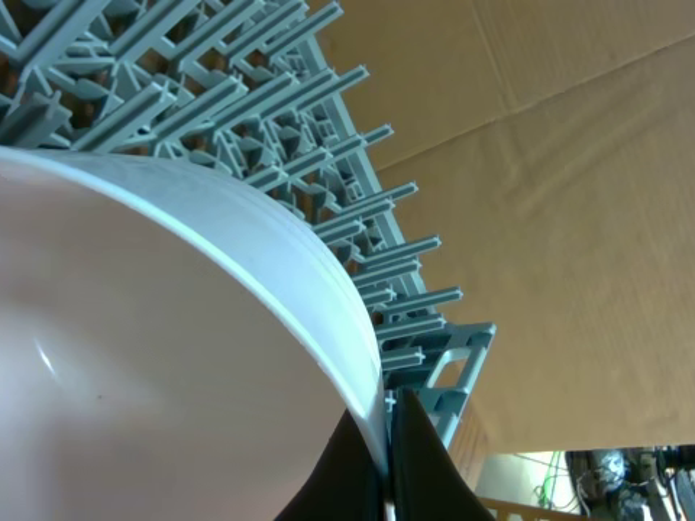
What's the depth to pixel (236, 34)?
Its depth is about 0.389 metres.

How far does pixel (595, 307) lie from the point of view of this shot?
About 0.492 metres.

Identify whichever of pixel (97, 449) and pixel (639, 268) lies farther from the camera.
Pixel (639, 268), I'd say.

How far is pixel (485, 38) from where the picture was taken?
I'd estimate 0.443 metres.

